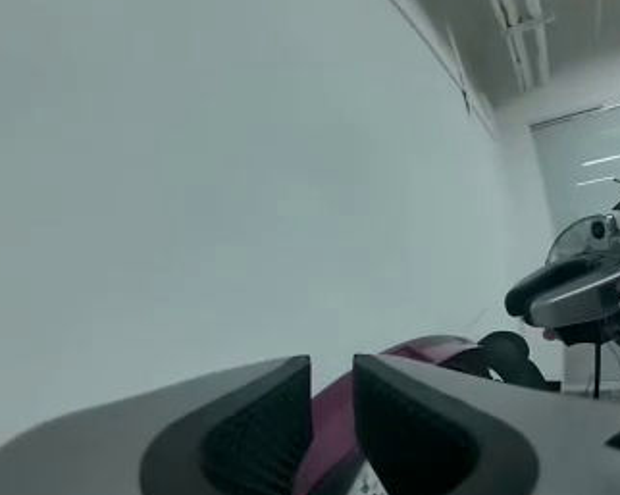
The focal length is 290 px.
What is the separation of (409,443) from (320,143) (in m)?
0.416

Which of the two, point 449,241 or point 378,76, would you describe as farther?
point 449,241

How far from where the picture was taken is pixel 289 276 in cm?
36.1

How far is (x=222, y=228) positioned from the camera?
30.3 centimetres

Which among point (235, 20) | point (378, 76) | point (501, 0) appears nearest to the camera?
point (235, 20)

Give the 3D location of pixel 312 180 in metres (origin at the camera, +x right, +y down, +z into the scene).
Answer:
(0.003, -0.097, 0.411)

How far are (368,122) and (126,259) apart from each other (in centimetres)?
49.9

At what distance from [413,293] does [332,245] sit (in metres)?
0.270

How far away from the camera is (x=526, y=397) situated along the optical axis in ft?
0.221

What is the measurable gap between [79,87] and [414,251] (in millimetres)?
630

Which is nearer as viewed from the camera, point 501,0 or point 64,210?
point 64,210

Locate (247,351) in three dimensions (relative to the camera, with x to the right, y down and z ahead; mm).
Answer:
(-68, 112, 307)

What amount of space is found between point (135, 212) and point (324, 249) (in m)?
0.247

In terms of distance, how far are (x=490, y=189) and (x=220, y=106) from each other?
1.645 m

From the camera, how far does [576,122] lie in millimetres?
1842

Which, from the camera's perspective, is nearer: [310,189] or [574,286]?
[574,286]

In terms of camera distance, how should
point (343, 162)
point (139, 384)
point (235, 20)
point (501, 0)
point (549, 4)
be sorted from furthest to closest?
point (549, 4)
point (501, 0)
point (343, 162)
point (235, 20)
point (139, 384)

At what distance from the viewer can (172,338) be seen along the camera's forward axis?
0.832 feet

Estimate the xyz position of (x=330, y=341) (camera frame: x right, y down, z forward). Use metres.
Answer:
(0.027, 0.132, 0.399)

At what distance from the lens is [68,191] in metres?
0.200

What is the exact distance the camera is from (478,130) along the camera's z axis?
152.8 centimetres

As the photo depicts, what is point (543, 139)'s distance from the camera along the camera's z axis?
6.723 ft

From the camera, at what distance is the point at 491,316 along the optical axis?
112.3cm
